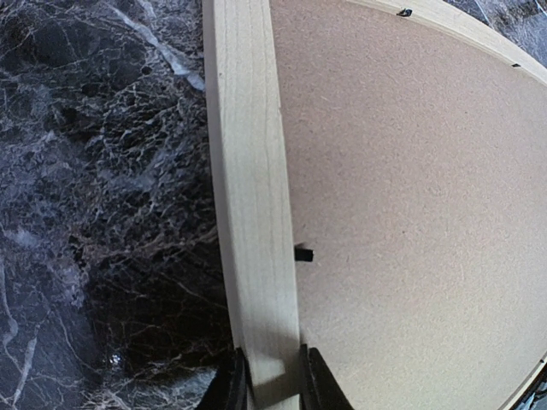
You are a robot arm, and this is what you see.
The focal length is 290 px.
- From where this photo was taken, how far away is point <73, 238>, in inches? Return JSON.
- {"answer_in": 3.4}
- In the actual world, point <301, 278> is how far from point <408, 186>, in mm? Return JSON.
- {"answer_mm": 63}
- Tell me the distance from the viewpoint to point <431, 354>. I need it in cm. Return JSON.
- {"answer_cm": 12.7}
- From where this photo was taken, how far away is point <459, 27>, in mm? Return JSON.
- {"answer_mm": 129}
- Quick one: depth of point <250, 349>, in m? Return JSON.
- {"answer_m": 0.083}
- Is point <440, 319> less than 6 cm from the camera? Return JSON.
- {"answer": false}
